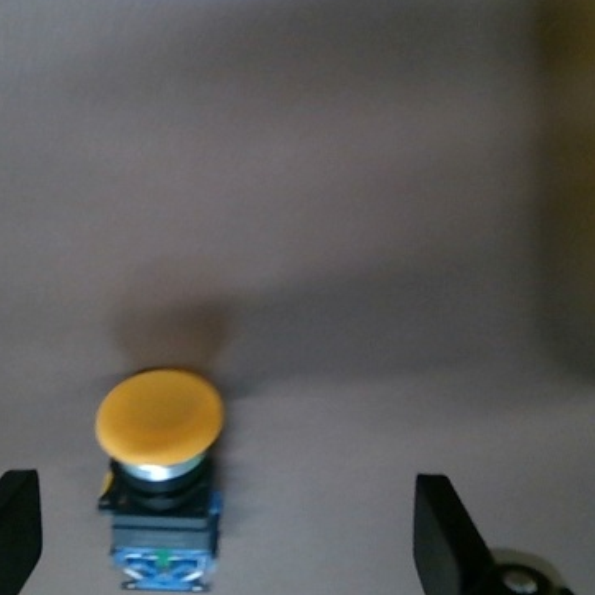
> What's the left-right separation from the fingertips to the round yellow-orange cap at (161, 418)?
Left by 2.4 cm
> Project the fingertip-to-round yellow-orange cap at (161, 418) vector onto the approach axis: how long is it?
3.3 cm
